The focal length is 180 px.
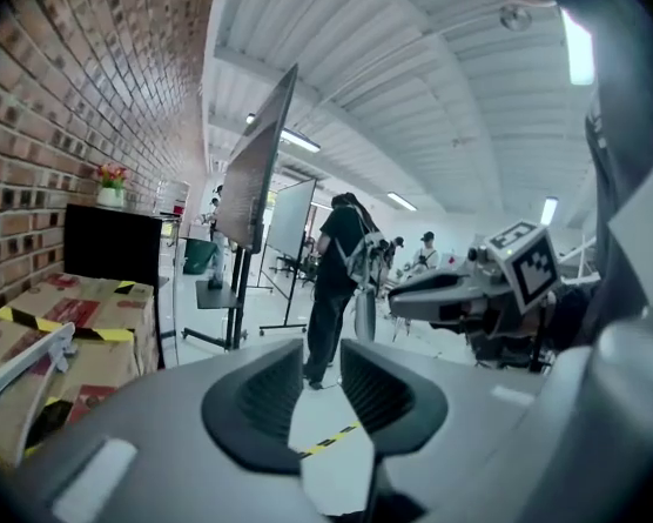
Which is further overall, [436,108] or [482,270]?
[436,108]

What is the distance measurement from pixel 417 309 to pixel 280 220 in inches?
89.83

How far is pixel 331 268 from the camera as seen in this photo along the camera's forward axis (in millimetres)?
1178

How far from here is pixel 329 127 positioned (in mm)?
2393

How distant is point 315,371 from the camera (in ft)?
3.978

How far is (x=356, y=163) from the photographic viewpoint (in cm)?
340.2

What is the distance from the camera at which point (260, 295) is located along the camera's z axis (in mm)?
2626

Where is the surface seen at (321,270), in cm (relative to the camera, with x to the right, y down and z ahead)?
(-3.6, 6.5, 121.8)

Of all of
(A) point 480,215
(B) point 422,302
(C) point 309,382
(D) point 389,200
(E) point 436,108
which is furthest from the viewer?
(D) point 389,200

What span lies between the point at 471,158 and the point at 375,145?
1.499 meters

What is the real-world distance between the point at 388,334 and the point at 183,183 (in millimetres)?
2837

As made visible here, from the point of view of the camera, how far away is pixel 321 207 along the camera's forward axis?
437.0 cm

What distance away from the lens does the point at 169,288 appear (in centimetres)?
69.2

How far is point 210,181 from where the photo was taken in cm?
371.2

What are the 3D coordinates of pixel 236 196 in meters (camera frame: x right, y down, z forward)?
(-0.432, -0.312, 0.763)

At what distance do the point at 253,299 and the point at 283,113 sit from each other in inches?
95.68

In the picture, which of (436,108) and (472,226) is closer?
(436,108)

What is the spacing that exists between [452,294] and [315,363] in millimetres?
1309

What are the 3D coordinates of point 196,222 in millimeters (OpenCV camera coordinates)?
(-2955, -875, 3407)

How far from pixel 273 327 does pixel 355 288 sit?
105.9cm

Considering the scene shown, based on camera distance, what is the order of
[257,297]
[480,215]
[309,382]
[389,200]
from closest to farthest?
[309,382] < [257,297] < [480,215] < [389,200]

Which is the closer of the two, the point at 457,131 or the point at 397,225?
the point at 457,131

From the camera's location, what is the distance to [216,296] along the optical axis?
3.098 feet
